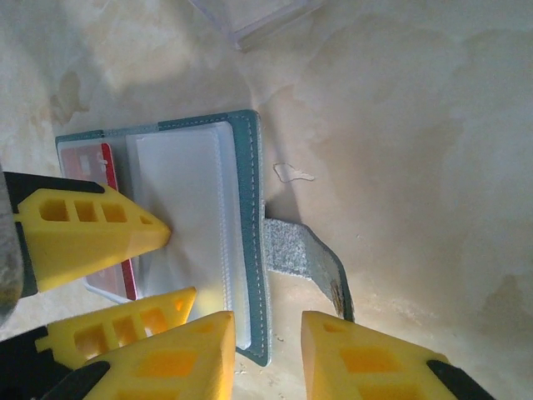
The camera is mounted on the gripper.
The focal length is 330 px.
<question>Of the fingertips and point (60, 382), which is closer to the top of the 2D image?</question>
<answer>The fingertips</answer>
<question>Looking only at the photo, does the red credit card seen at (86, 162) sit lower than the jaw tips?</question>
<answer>No</answer>
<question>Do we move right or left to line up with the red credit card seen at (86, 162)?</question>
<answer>Left</answer>
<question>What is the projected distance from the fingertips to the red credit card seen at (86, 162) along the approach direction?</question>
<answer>10cm</answer>
